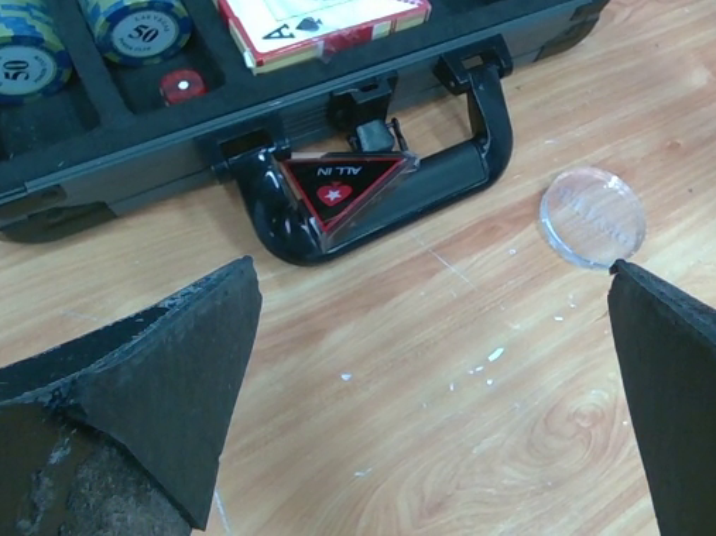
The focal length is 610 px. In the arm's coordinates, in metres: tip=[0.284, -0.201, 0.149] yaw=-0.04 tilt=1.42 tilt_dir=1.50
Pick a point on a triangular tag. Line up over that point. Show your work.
Triangular tag: at (339, 182)
Where the gripper would land: (378, 397)
Gap right in the image ≈ -0.025 m
Gap up in the image ≈ 0.084 m
Image right, in the arm's axes = (cos(yaw), sin(yaw)) = (cos(-0.04), sin(-0.04)) = (0.999, -0.040)
Image up, in the arm's axes = (-sin(yaw), cos(yaw)) = (0.040, 0.999)
Move = gap right · image right + gap up · image up = -0.025 · (0.999, -0.040) + 0.084 · (0.040, 0.999) = (-0.022, 0.085) m
Goal = tip + move = (0.284, -0.201) + (-0.022, 0.085) = (0.262, -0.116) m
Distance to move = √((-0.022)² + 0.085²) = 0.088 m
Lined up to begin with (within 0.02 m)? 0.088 ≥ 0.02, so no
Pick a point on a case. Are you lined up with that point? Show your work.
Case: at (57, 162)
Where the gripper would land: (378, 397)
Gap right in the image ≈ -0.132 m
Gap up in the image ≈ 0.068 m
Image right, in the arm's axes = (cos(yaw), sin(yaw)) = (cos(-0.04), sin(-0.04)) = (0.999, -0.040)
Image up, in the arm's axes = (-sin(yaw), cos(yaw)) = (0.040, 0.999)
Move = gap right · image right + gap up · image up = -0.132 · (0.999, -0.040) + 0.068 · (0.040, 0.999) = (-0.129, 0.073) m
Goal = tip + move = (0.284, -0.201) + (-0.129, 0.073) = (0.155, -0.128) m
Distance to move = √((-0.129)² + 0.073²) = 0.148 m
Lined up (within 0.02 m)? 0.148 ≥ 0.02, so no
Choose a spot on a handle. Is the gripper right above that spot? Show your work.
Handle: at (465, 168)
Where the gripper would land: (378, 397)
Gap right in the image ≈ 0.034 m
Gap up in the image ≈ 0.105 m
Image right, in the arm's axes = (cos(yaw), sin(yaw)) = (cos(-0.04), sin(-0.04)) = (0.999, -0.040)
Image up, in the arm's axes = (-sin(yaw), cos(yaw)) = (0.040, 0.999)
Move = gap right · image right + gap up · image up = 0.034 · (0.999, -0.040) + 0.105 · (0.040, 0.999) = (0.038, 0.104) m
Goal = tip + move = (0.284, -0.201) + (0.038, 0.104) = (0.322, -0.097) m
Distance to move = √(0.038² + 0.104²) = 0.111 m
Lined up (within 0.02 m)? 0.111 ≥ 0.02, so no
